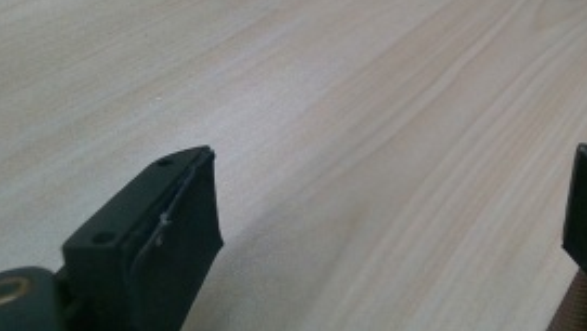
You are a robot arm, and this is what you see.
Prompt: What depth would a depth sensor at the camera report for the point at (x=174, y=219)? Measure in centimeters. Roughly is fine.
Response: 8cm

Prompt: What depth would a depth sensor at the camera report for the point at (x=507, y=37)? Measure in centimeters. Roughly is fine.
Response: 21cm

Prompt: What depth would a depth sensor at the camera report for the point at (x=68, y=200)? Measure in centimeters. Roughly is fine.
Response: 14cm

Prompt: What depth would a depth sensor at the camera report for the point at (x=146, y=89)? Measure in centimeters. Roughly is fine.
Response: 15cm

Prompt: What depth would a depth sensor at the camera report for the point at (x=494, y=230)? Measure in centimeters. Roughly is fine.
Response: 16cm

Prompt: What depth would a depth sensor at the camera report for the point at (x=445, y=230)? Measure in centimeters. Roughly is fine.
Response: 16cm

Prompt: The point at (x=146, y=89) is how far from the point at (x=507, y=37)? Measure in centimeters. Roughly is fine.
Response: 16cm

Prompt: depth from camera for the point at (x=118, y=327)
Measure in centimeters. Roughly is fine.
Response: 7cm

